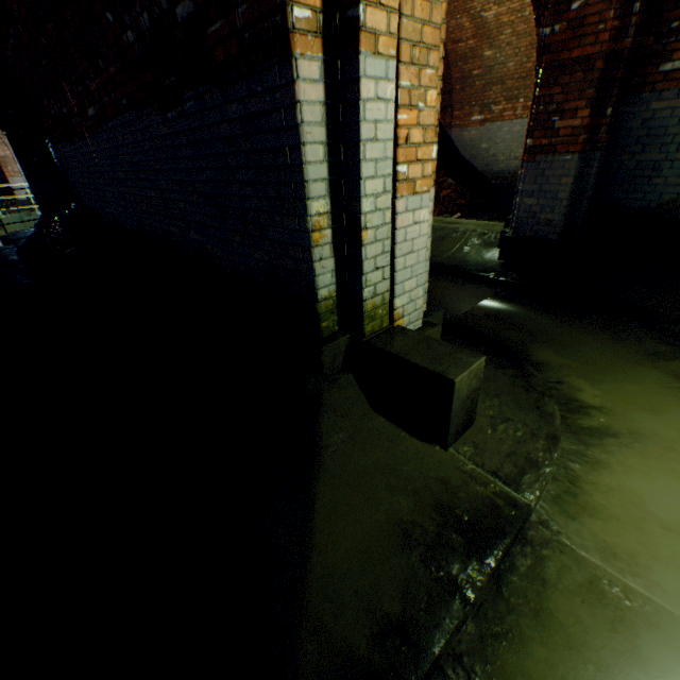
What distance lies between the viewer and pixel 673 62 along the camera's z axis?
3.91 m

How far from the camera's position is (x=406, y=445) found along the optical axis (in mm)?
2168

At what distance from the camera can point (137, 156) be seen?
382cm

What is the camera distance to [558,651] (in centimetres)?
141

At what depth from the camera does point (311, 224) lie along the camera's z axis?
2.04 meters

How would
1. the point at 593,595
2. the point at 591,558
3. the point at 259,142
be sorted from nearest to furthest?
the point at 593,595 < the point at 591,558 < the point at 259,142

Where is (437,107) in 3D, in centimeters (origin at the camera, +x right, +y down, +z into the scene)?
(66, -157, 230)

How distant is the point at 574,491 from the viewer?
204cm

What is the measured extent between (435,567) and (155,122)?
158 inches

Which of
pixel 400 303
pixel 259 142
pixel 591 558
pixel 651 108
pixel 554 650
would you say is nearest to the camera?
pixel 554 650

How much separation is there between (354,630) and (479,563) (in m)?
0.65

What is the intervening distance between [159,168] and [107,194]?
299 centimetres

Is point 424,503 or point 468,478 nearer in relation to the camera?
point 424,503

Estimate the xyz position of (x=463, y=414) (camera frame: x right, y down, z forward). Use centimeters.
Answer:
(79, 48, 216)

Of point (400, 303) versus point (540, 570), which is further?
point (400, 303)

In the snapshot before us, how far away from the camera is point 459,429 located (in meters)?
2.19

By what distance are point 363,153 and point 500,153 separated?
10460 millimetres

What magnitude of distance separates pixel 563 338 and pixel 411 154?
2.72 m

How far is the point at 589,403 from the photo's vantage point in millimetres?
2709

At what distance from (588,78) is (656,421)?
4055 mm

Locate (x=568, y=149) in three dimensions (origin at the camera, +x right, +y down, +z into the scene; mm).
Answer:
(2965, -2469, 4402)

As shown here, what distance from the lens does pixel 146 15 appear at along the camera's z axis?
8.03 feet

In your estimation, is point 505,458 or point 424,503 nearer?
point 424,503
